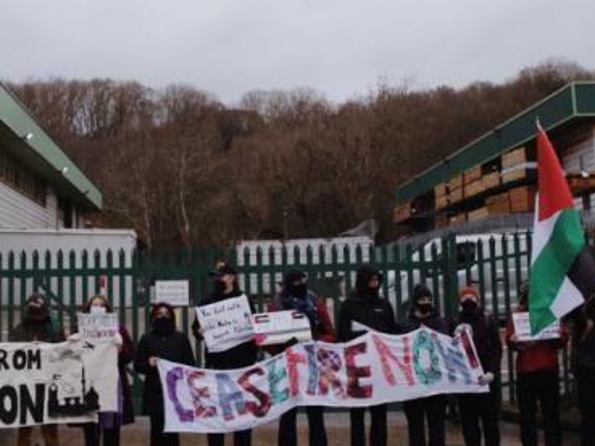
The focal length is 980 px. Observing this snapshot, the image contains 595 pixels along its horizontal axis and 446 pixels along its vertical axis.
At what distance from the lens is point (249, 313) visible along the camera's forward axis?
34.1ft

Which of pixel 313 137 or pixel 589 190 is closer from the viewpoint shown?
pixel 589 190

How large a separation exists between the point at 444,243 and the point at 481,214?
1183 inches

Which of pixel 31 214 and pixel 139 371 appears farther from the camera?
pixel 31 214

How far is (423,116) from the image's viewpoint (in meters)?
63.5

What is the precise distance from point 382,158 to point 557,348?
1710 inches

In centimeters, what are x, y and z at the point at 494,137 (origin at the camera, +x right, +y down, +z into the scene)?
(868, -386, 4492)

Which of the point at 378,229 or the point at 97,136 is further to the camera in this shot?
the point at 97,136

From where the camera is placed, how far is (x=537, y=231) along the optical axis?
395 inches

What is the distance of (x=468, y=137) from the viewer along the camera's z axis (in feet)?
228

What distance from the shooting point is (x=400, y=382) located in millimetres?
10377

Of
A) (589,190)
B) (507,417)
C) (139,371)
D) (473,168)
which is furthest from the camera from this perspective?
(473,168)

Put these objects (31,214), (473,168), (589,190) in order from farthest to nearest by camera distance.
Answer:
(473,168)
(31,214)
(589,190)

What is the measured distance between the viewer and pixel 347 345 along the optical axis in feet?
34.3

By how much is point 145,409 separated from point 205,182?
4479 cm

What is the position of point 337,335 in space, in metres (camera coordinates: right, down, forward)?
(0.42, 1.22, 10.92)

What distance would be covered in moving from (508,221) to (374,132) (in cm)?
2262

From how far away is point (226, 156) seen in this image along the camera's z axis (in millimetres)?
63225

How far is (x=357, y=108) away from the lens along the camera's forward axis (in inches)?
2328

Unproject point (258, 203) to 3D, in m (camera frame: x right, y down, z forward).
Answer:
(-2.14, -1.07, 53.69)

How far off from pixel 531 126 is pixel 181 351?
31130 mm

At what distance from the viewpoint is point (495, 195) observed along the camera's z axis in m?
42.7

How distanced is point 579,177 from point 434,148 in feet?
130
